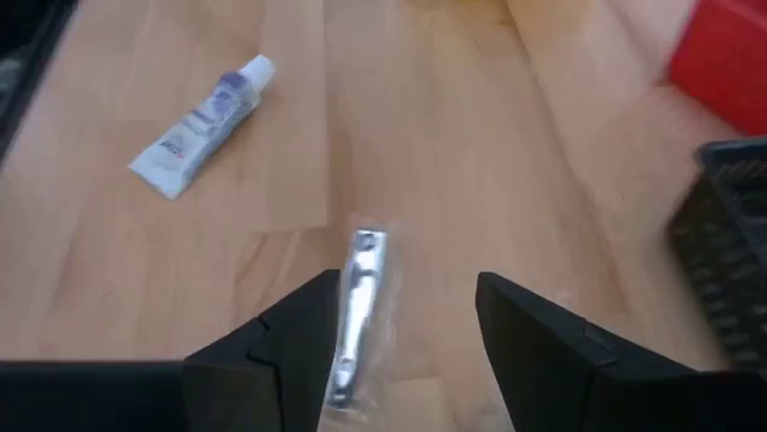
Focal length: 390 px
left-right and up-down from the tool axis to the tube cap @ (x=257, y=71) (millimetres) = left by 85, up by 56
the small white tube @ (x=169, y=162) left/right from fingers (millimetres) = left by 129
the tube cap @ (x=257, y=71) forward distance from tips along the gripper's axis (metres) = 0.156
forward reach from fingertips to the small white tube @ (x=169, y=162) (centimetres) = 12.0
